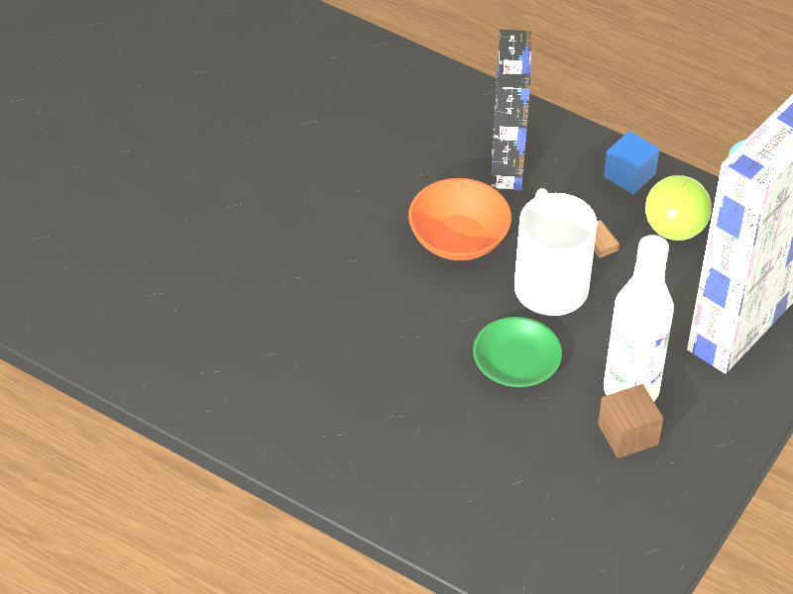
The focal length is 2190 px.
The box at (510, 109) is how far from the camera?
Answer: roughly 2.41 metres
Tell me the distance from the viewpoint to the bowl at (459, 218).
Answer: roughly 2.48 metres
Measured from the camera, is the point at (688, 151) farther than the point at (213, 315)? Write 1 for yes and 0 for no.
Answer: 1
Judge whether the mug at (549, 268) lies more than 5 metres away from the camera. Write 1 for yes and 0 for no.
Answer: 0
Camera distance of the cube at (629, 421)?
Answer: roughly 2.25 metres
